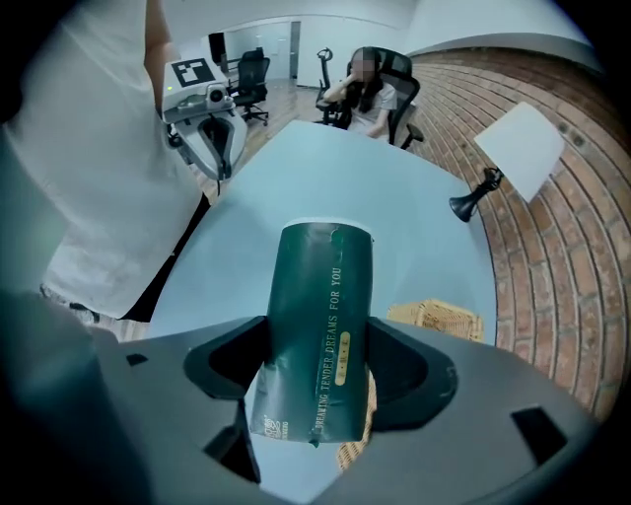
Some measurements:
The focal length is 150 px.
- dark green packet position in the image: (321, 316)
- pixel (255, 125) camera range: 181 centimeters
